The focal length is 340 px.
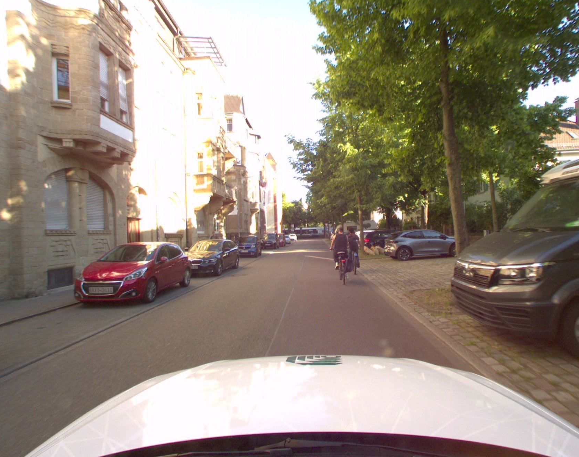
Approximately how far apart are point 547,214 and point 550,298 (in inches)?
50.3

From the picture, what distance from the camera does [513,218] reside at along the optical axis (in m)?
5.14

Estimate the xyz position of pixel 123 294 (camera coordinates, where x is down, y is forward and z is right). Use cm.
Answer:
(147, 788, -374)

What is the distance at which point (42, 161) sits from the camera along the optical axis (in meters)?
9.74

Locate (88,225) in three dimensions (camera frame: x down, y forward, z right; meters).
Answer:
(-0.11, 11.93, -6.83)

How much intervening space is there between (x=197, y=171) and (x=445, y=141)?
1728cm

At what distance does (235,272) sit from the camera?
1573cm

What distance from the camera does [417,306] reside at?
6595 millimetres

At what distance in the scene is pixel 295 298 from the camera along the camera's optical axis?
8091mm

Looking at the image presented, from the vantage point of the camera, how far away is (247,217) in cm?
3879

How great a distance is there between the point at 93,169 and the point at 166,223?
22.8ft

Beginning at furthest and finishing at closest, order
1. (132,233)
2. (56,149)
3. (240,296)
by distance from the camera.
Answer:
1. (132,233)
2. (56,149)
3. (240,296)

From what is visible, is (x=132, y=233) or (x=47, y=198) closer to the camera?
(x=47, y=198)

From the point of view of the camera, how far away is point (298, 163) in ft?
65.9

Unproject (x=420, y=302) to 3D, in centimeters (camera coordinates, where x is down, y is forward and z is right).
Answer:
(150, 669, 270)

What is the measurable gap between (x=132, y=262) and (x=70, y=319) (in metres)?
1.93

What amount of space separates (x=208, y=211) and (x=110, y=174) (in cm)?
1143

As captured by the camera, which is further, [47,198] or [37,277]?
[47,198]

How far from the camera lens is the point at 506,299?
3.75 m

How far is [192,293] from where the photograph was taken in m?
10.1

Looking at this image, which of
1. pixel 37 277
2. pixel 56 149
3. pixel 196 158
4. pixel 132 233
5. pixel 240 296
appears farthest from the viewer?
pixel 196 158

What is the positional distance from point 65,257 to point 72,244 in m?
0.43

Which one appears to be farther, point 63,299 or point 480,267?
point 63,299
